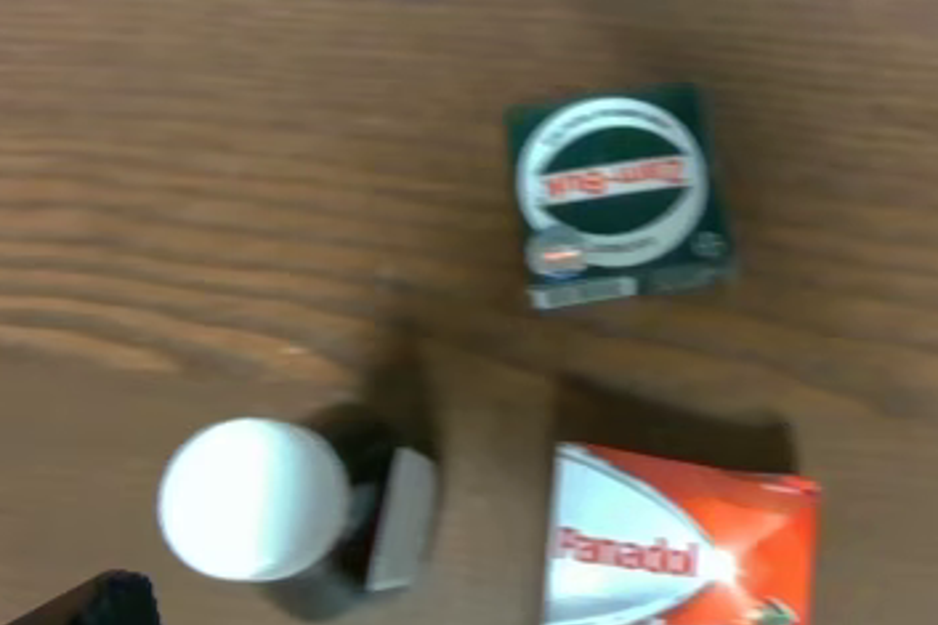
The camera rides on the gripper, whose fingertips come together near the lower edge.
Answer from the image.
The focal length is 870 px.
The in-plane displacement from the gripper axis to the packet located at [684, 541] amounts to 0.04 meters right and 0.08 meters down.
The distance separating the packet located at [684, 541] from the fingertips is 0.14 meters.
